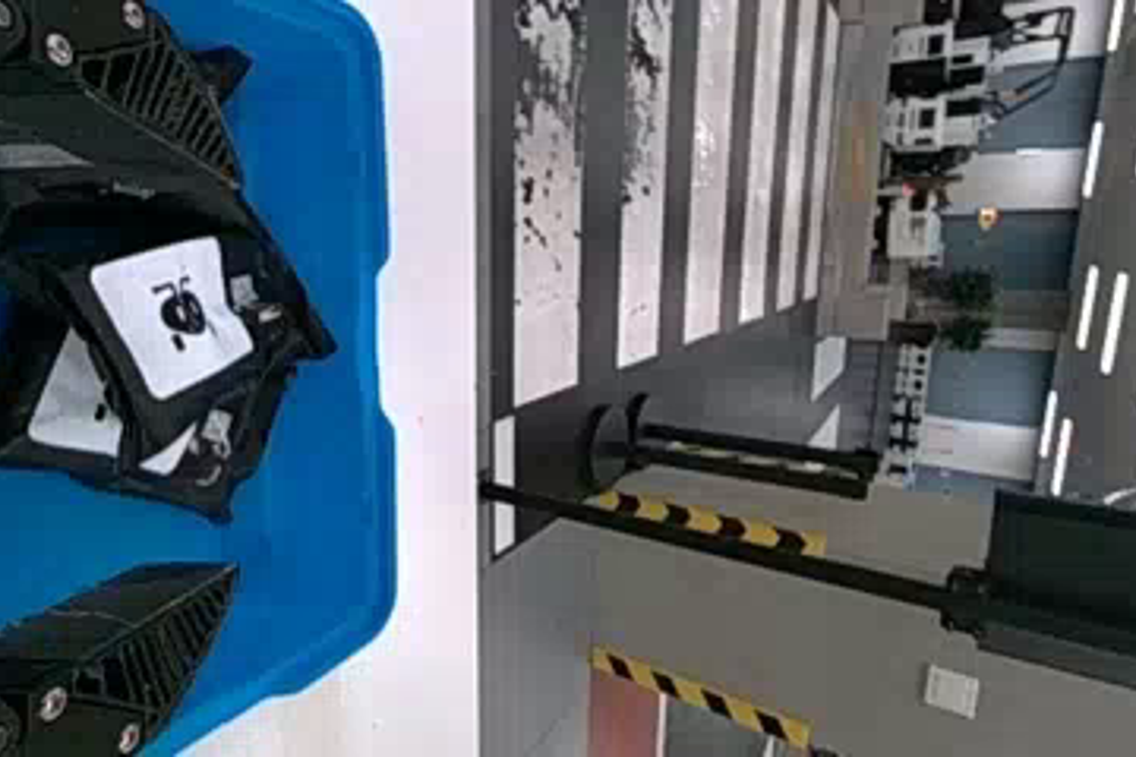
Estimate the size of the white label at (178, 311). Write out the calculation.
True size ≈ 5.5 cm
Edge pixels: (150, 255), (211, 376)
Size in pixels = sqrt((211 - 150)^2 + (376 - 255)^2) = 136 px
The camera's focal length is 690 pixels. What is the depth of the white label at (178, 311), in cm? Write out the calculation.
Distance = focal length * true size / size in pixels = 690 * 5.5 / 136 = 27.9 cm
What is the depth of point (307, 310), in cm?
34.8
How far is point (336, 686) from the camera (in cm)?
45.9
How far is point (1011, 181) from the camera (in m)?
10.018
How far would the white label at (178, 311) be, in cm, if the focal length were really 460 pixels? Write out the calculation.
Distance = focal length * true size / size in pixels = 460 * 5.5 / 136 = 18.6 cm
